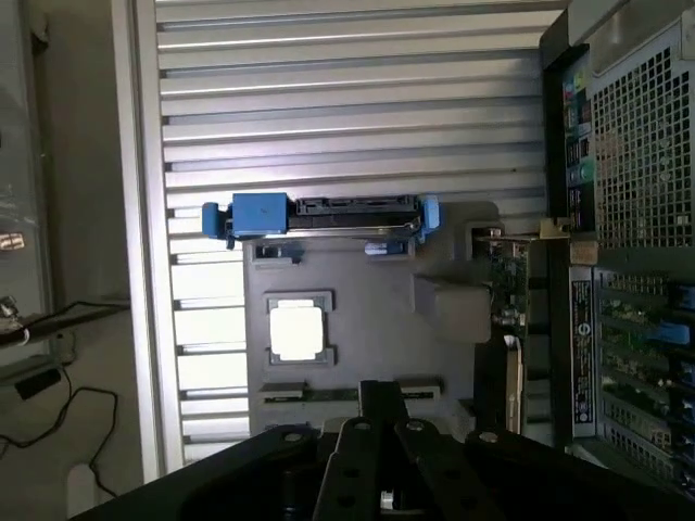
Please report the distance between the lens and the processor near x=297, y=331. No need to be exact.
35 cm

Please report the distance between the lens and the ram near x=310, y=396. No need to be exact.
35 cm

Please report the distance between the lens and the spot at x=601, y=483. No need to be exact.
8 cm

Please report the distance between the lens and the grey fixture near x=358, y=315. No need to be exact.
36 cm

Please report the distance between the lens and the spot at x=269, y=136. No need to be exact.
37 cm

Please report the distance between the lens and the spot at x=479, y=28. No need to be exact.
36 cm

